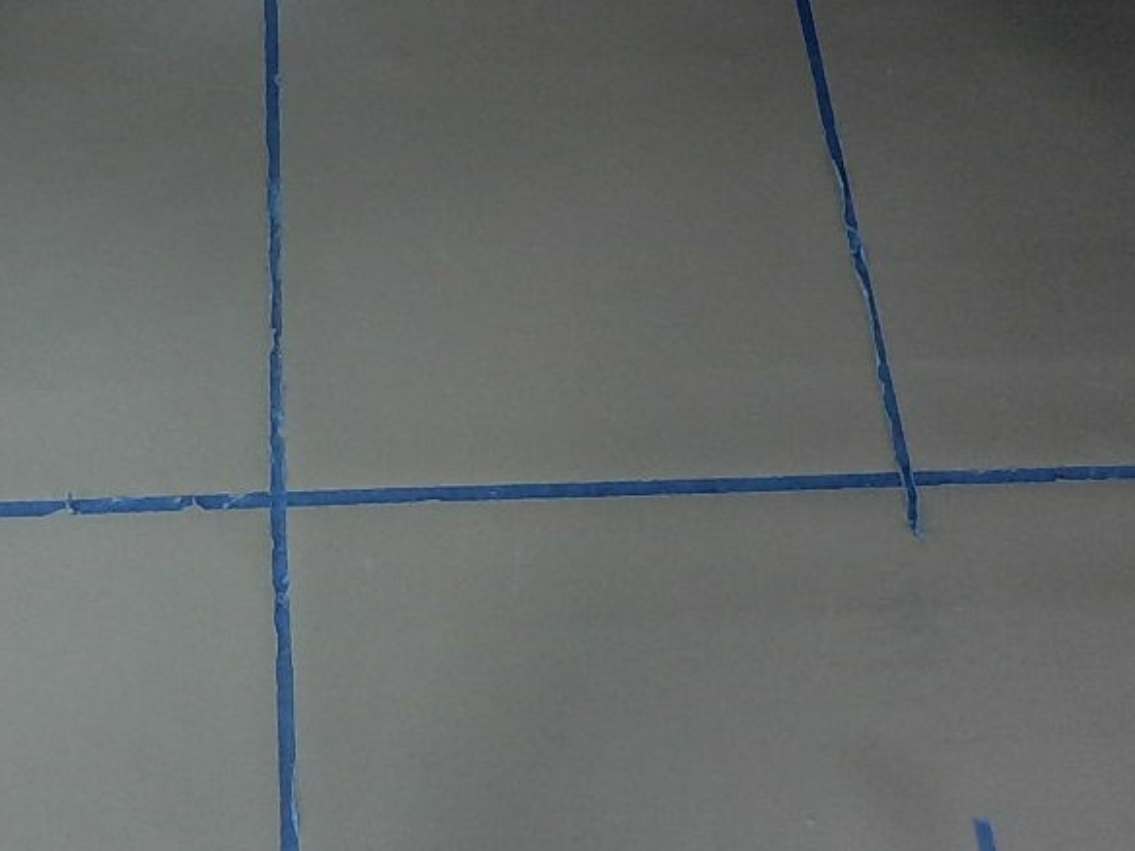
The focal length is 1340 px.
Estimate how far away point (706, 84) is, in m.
0.974
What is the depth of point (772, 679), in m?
0.804
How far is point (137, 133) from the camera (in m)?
0.936
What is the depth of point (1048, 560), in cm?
84.2
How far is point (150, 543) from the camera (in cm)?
81.7
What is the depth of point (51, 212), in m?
0.913
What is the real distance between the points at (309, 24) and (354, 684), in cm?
47.1
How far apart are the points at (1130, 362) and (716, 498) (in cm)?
30.6
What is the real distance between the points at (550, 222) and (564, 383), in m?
0.119
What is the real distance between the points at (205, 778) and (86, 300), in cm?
31.4
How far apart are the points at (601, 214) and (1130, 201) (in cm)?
38.0
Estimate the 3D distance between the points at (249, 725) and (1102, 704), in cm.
51.1
